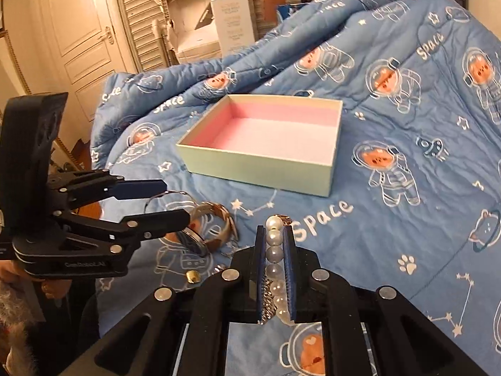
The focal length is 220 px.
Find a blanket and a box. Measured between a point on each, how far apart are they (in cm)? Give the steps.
Blanket: pixel (440, 204), depth ≈ 21.0 cm
Box: pixel (266, 140), depth ≈ 33.6 cm
Offset in the image plane ≈ 23.4 cm
Depth offset = 33.6 − 21.0 = 12.6 cm
Straight-line distance = √(offset in the image plane² + depth offset²) = √(23.4² + 12.6²) = 26.6 cm
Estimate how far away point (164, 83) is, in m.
0.400
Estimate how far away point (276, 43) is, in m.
0.392
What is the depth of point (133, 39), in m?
1.077
